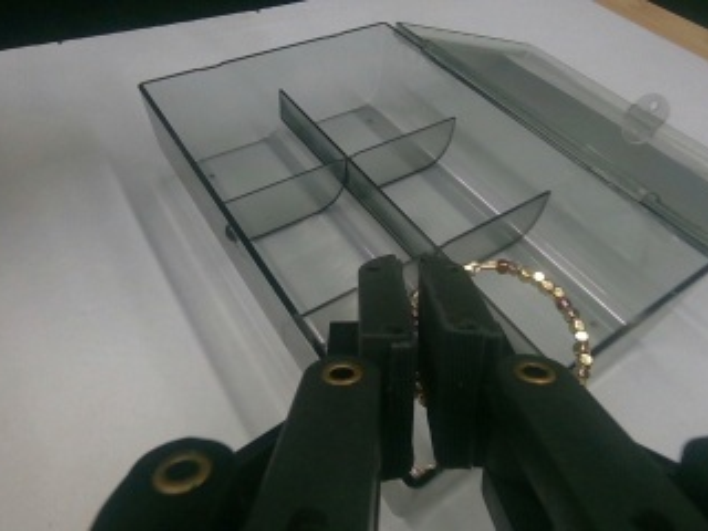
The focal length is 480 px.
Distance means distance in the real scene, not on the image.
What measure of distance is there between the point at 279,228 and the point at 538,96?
0.19 metres

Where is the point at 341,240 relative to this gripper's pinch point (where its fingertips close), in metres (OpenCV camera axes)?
(-0.014, -0.017, 0.093)

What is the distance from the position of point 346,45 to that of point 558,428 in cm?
22.6

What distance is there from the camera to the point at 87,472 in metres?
0.14

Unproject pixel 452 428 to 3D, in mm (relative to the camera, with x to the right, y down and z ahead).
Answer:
(15, 25, 74)

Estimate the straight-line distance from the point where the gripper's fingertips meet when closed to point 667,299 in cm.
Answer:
8.5

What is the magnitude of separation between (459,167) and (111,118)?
183 millimetres

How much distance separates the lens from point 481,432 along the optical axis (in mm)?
73

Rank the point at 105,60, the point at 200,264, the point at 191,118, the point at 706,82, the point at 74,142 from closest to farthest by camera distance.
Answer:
the point at 200,264 → the point at 191,118 → the point at 74,142 → the point at 105,60 → the point at 706,82

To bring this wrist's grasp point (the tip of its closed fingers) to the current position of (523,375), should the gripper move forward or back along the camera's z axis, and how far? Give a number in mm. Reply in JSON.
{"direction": "back", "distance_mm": 46}

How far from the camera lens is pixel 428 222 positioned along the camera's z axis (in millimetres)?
217

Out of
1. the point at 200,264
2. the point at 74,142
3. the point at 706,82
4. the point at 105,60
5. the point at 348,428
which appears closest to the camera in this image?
the point at 348,428

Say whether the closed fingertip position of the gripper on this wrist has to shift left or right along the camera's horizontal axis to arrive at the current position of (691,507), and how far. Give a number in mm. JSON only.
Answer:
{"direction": "right", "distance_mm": 22}

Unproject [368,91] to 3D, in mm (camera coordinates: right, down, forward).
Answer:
(8, -96, 265)

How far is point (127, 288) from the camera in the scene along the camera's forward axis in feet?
0.61

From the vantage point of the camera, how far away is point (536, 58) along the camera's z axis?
32.1 centimetres

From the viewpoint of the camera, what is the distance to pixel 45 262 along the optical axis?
191mm

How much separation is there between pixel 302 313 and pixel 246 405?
0.04m

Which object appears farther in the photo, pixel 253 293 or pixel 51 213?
pixel 51 213

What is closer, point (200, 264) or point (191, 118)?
point (200, 264)

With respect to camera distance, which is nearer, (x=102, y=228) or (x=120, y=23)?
(x=102, y=228)

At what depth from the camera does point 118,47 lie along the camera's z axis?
0.991 feet

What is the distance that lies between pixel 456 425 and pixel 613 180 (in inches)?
5.46

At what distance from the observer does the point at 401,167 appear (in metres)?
0.23

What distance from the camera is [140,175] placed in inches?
8.93

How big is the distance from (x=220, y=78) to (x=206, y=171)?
0.140 feet

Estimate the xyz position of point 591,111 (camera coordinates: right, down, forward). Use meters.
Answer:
(0.141, -0.091, 0.282)
